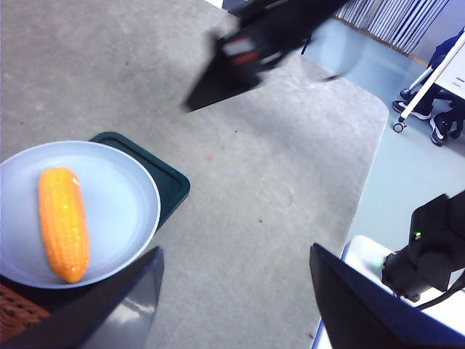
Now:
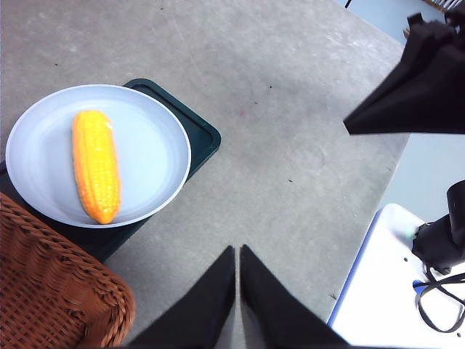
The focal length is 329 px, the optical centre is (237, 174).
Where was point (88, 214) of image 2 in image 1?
[55, 274]
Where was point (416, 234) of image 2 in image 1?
[384, 264]
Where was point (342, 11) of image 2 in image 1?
[298, 58]
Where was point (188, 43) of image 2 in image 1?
[154, 94]
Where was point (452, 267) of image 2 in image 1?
[420, 294]
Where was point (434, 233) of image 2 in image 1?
[400, 261]
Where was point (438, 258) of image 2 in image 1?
[406, 286]
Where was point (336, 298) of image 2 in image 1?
[312, 337]
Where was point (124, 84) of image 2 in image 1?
[91, 139]
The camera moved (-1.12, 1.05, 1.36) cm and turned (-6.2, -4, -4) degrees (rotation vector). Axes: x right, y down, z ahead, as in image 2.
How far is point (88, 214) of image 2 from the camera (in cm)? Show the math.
In image 1: (55, 274)
Lens distortion: small
Corrected for the turn = (55, 274) rotated by (6.2, 4, 4) degrees = (83, 222)
Parallax in y = 222 − 214 = 8 px, too small to triangulate
Depth ≈ 36.9 cm
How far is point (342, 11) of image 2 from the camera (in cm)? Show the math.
In image 1: (298, 58)
Lens distortion: small
Corrected for the turn = (298, 58) rotated by (6.2, 4, 4) degrees = (335, 20)
Parallax in y = 20 − 11 = 9 px, too small to triangulate
Depth ≈ 78.9 cm
